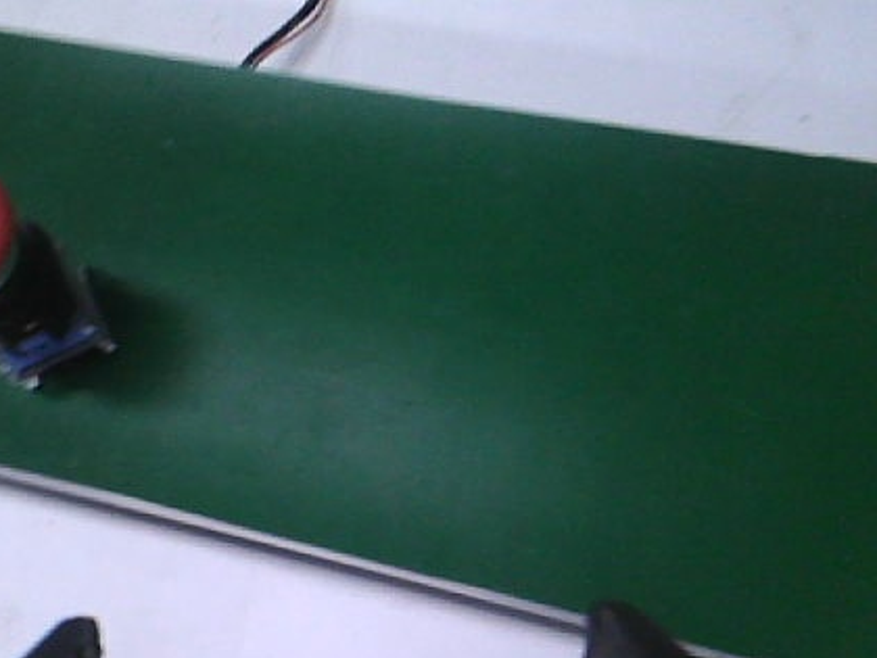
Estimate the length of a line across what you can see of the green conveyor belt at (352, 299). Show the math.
Real size ≈ 14.2 cm
Endpoints: (316, 544), (383, 96)
Size in pixels = √((383 − 316)² + (544 − 96)²) = 453 px
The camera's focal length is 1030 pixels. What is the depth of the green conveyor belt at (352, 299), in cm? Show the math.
Distance = focal length × real size ÷ size in pixels = 1030 × 14.2 ÷ 453 = 32.3 cm
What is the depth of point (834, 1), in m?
0.387
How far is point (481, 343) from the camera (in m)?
0.300
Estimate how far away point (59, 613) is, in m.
0.367
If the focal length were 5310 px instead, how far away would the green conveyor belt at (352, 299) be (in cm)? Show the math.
Distance = focal length × real size ÷ size in pixels = 5310 × 14.2 ÷ 453 = 166.5 cm
